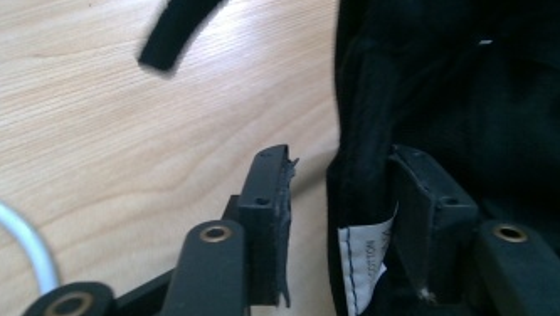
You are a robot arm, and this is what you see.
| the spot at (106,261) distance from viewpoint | 0.138 metres |
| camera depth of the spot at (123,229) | 0.145 metres |
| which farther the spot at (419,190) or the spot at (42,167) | The spot at (42,167) |
